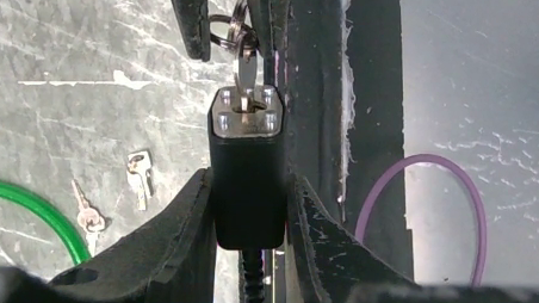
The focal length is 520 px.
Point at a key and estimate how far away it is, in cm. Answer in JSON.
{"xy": [140, 165], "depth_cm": 45.7}
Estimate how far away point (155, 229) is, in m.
0.099
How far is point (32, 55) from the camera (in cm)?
45.7
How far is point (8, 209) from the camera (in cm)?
44.9
